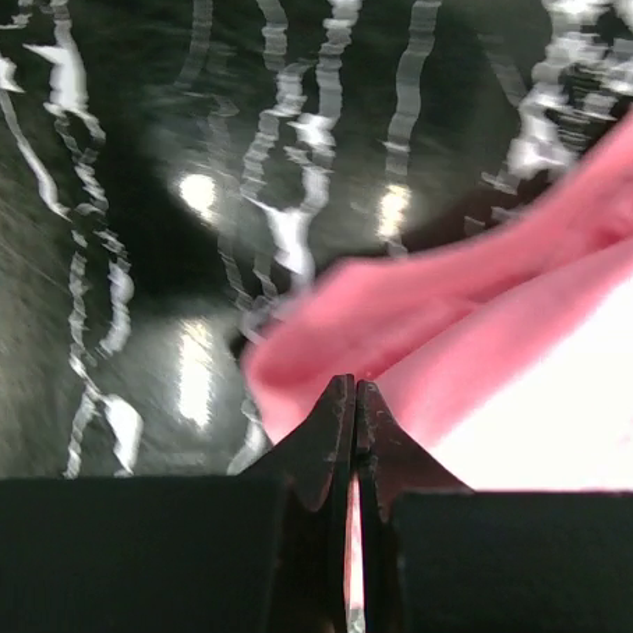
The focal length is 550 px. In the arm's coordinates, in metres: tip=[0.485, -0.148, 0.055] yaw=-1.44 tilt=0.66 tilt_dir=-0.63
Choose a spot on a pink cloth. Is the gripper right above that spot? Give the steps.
Pink cloth: pixel (559, 350)
Where the gripper would land: (303, 340)
Gap right in the picture ≈ 0.080 m
Gap up in the picture ≈ -0.004 m
Picture right, in the arm's axes = (cos(yaw), sin(yaw)) = (cos(-1.44), sin(-1.44)) = (0.130, -0.991)
Picture up, in the arm's axes = (-sin(yaw), cos(yaw)) = (0.991, 0.130)
Move = gap right × picture right + gap up × picture up = 0.080 × (0.130, -0.991) + (-0.004) × (0.991, 0.130) = (0.006, -0.080) m
Target = tip + move = (0.485, -0.148) + (0.006, -0.080) = (0.491, -0.228) m
Distance to move = √(0.006² + (-0.080)²) = 0.080 m
Lined up (within 0.02 m)? 0.080 ≥ 0.02, so no
